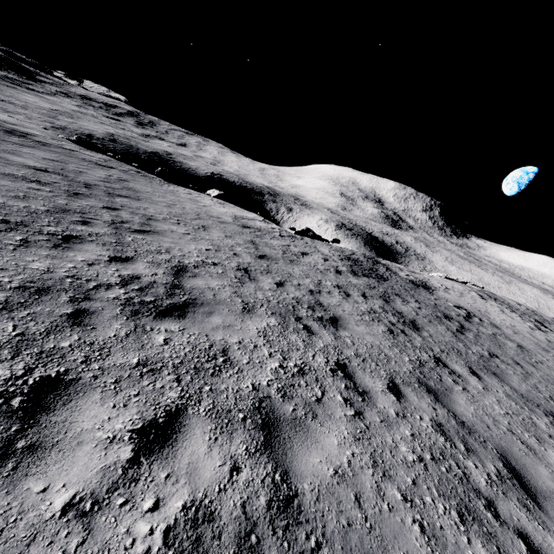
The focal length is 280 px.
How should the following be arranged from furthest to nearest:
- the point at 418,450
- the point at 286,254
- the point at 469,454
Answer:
the point at 286,254 → the point at 469,454 → the point at 418,450

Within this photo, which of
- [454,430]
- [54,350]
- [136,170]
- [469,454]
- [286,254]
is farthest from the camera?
[136,170]

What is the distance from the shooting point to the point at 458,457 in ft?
12.9

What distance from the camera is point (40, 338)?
9.71ft

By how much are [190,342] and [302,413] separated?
180 cm

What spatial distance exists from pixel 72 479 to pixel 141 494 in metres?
0.48

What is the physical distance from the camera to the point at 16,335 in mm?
2865

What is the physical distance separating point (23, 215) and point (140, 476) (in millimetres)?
5966

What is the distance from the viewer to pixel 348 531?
2.34 meters

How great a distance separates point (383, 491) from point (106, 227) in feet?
24.9

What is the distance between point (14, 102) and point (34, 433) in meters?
114

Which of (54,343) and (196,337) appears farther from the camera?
(196,337)

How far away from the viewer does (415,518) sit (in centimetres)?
272

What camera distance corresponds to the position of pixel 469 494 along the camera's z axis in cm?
334

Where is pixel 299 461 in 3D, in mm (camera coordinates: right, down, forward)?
(222, 1857, 2783)

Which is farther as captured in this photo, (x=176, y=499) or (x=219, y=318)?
(x=219, y=318)

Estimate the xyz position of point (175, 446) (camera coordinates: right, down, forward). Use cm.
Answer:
(-90, 149, 245)

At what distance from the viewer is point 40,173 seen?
8.80 m

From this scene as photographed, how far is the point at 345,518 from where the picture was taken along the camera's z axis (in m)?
2.43

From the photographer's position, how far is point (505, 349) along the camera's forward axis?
11141mm

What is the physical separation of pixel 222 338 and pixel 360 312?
5641 mm

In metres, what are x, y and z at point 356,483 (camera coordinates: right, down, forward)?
(0.81, 2.10, 2.82)

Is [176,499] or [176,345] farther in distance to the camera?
[176,345]
